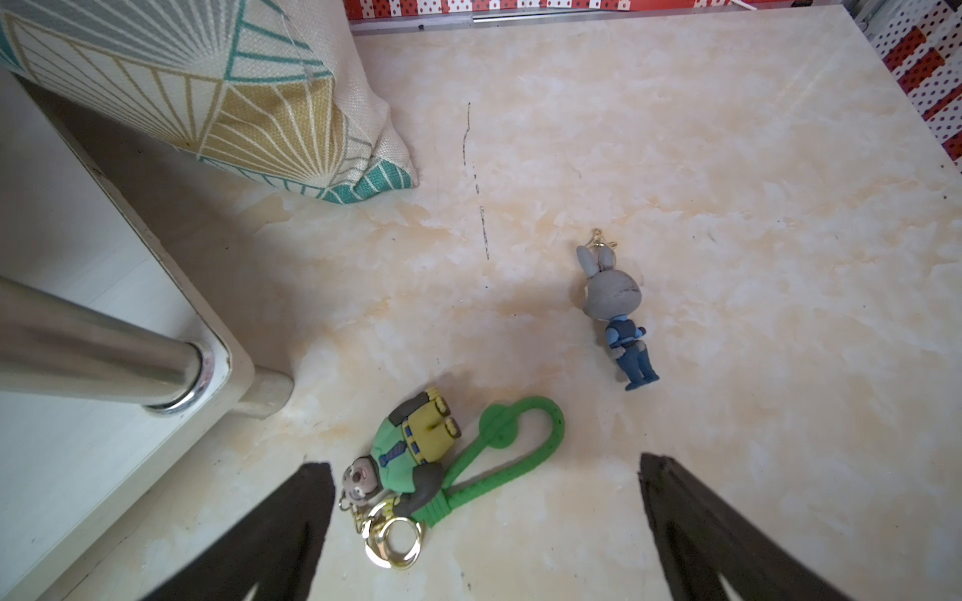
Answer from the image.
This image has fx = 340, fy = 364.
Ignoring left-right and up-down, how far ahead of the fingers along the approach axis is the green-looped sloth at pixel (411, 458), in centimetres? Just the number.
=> 5.7
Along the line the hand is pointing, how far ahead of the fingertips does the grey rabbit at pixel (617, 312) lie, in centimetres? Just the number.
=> 11.0
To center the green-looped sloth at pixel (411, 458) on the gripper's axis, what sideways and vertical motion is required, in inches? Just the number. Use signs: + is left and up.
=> [1.5, -2.3]
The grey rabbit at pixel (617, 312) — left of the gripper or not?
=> no
